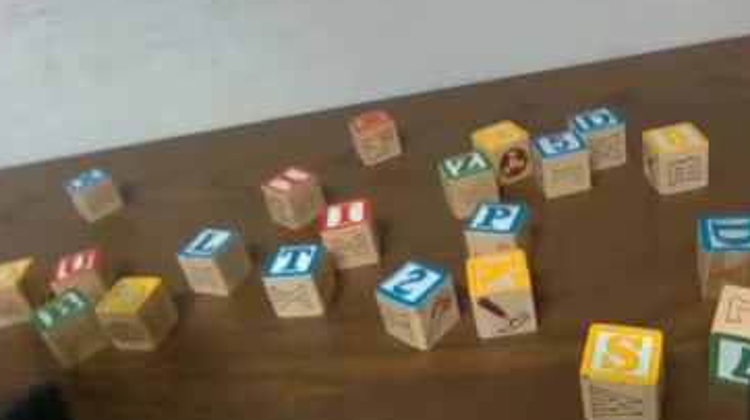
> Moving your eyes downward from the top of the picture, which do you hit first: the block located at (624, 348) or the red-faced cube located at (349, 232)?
the red-faced cube
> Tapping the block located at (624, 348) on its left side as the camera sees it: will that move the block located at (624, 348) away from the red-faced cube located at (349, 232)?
yes
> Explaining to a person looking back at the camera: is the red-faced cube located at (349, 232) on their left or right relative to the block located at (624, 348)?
right
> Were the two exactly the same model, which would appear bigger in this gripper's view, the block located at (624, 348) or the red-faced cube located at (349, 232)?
the block
